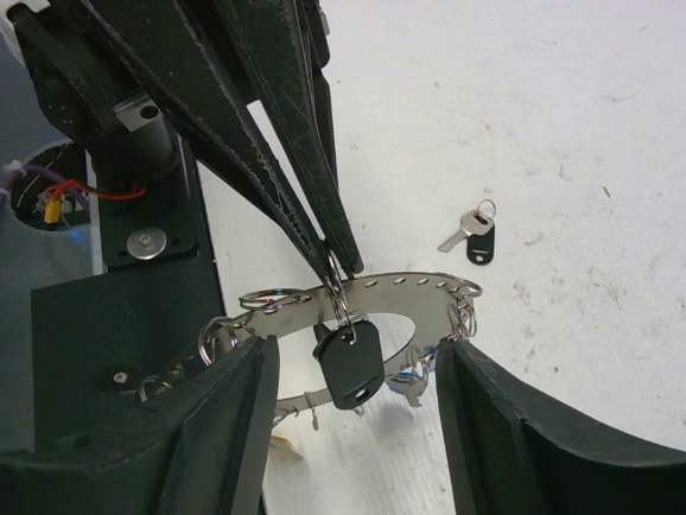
- If the black tag at (350, 361) were nudged slightly to the right from the camera's view, would the black tag at (350, 361) and the silver key at (476, 224) end up closer together or further apart?
(A) closer together
(B) further apart
- (A) closer together
- In a mirrored, selfie-style preview of this shot, which way from the silver key at (476, 224) is the black tag at (350, 361): right or left?
(A) right
(B) left
- (A) right
- If they were matching objects, which would take up fewer pixels in this wrist-camera shot, the black tag at (350, 361) or the silver key at (476, 224)?
(A) the black tag
(B) the silver key
- (B) the silver key
